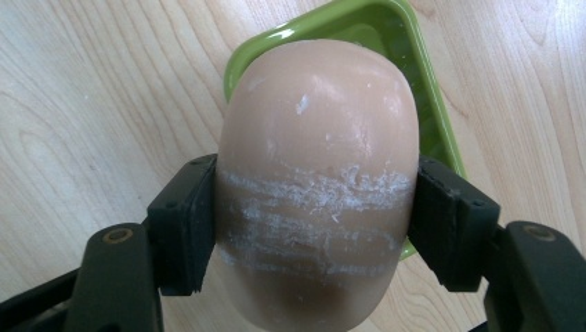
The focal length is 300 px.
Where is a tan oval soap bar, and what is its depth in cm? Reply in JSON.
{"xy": [318, 155], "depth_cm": 7.2}
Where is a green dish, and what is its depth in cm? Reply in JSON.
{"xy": [375, 24], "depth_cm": 14.5}
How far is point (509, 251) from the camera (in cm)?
6.4
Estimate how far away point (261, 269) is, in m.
0.083
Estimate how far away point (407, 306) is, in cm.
20.8
